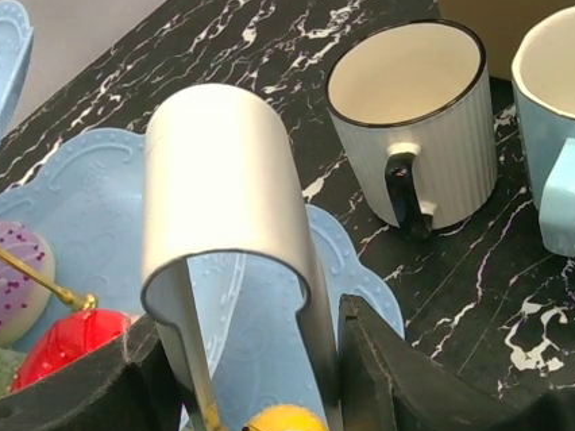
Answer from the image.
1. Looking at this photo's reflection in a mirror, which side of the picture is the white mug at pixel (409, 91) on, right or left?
Left.
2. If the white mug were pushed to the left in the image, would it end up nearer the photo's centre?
Yes.
